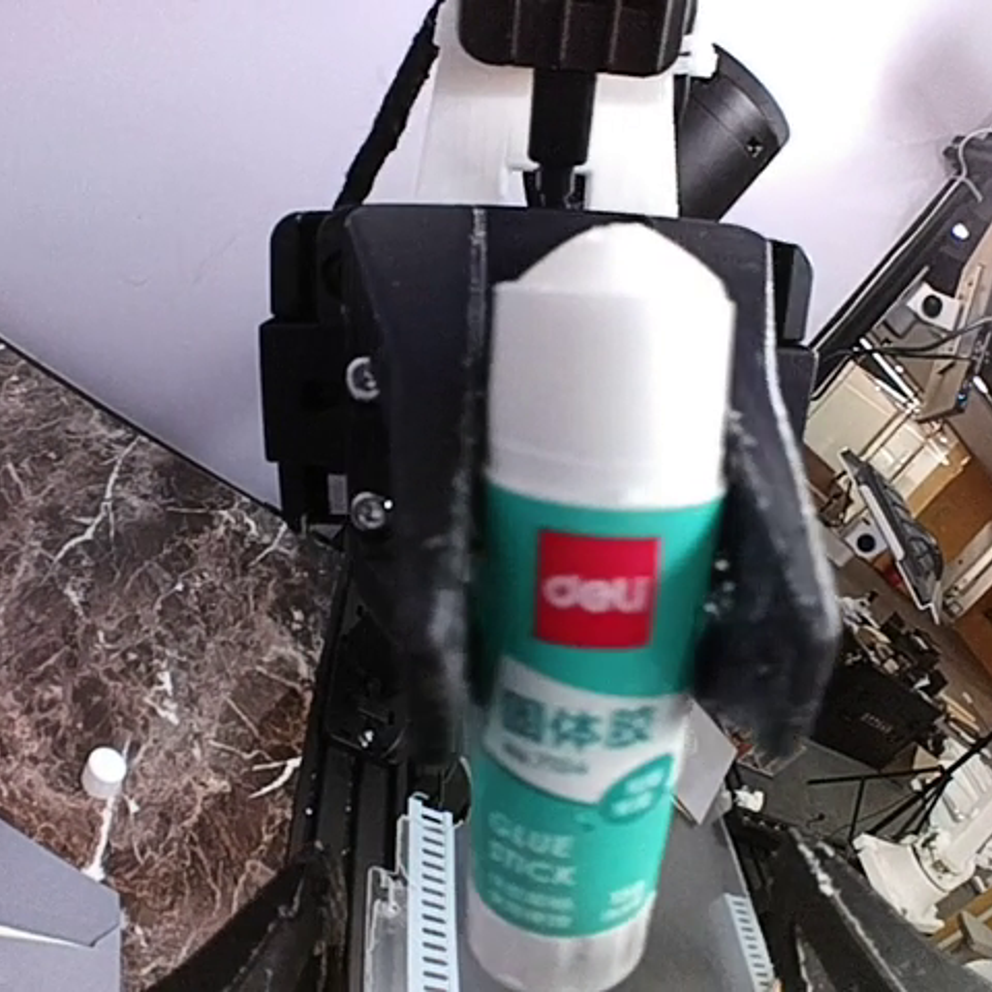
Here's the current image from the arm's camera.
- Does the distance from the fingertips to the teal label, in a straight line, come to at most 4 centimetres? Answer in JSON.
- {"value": false}
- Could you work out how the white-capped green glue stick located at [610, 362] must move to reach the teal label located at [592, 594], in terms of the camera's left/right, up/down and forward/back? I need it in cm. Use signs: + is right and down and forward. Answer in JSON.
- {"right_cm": -0.1, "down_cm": 1.8, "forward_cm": 0.4}
